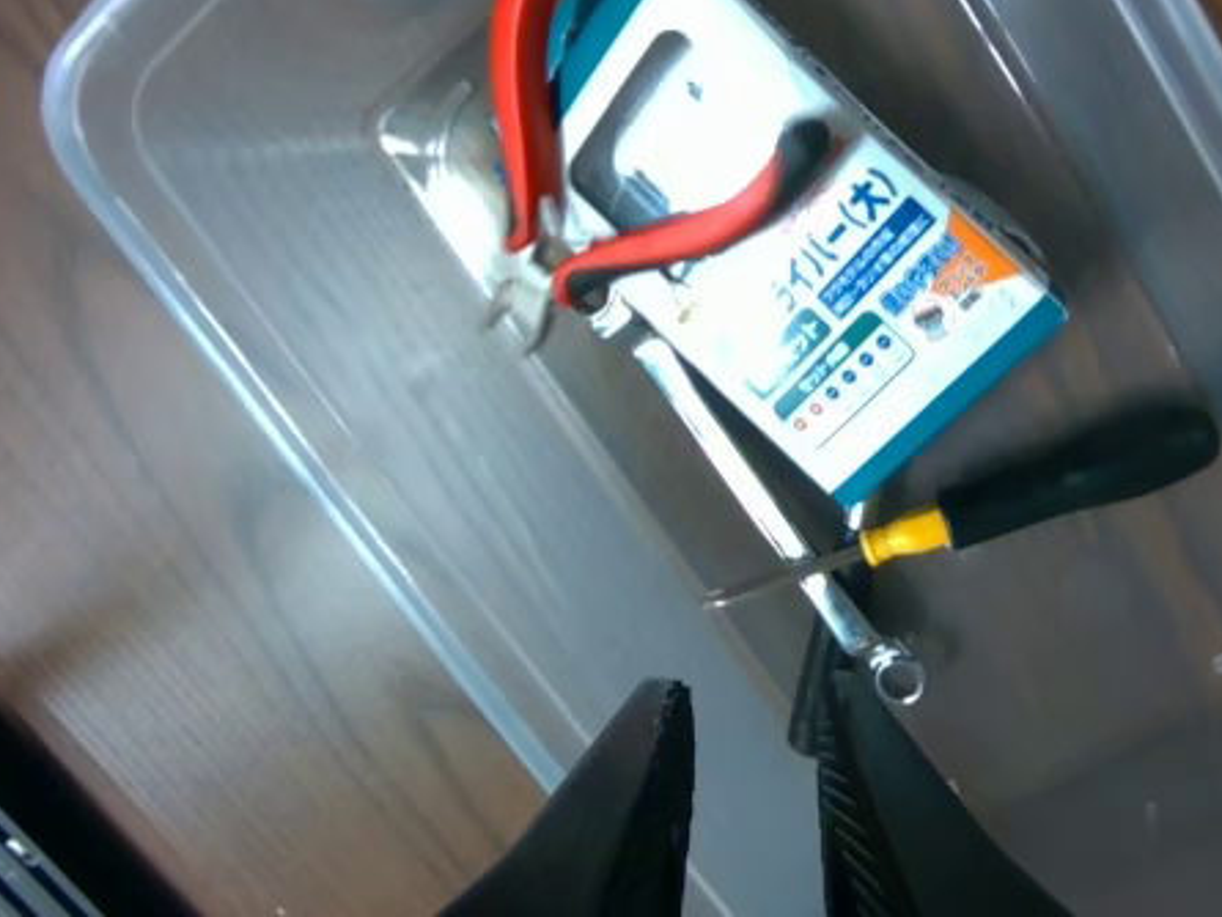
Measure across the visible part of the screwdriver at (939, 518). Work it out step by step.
True span ≈ 15.8 cm
Endpoints: (707, 596), (1215, 426)
Span in the image = √((1215 - 707)² + (596 - 426)²) = 536 px
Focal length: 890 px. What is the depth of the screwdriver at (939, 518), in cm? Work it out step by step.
Depth = focal length × true span / span in the image = 890 × 15.8 / 536 = 26.2 cm
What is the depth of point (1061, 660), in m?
0.281
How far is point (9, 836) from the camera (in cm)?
33.8
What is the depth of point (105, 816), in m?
0.354
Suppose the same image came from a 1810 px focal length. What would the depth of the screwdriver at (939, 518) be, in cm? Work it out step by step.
Depth = focal length × true span / span in the image = 1810 × 15.8 / 536 = 53.4 cm
